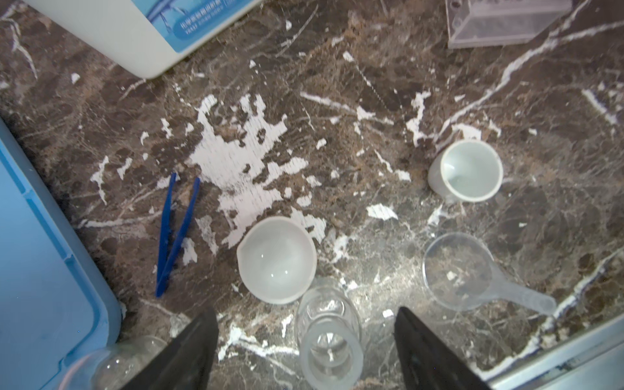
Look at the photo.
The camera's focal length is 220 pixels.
If only the right half of the picture were blacked out, would the blue lid be mostly blacked out too?
Options: no | yes
Answer:
no
Would the NumPy slice img[:, :img.shape[1] // 2] include the blue lid?
Options: yes | no
Answer:
yes
